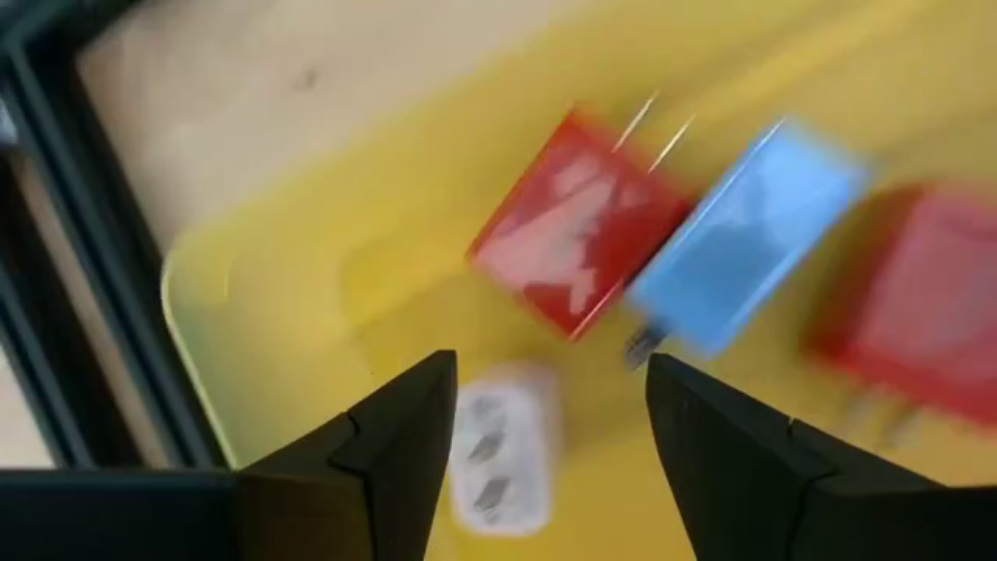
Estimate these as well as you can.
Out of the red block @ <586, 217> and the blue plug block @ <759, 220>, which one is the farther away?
red block
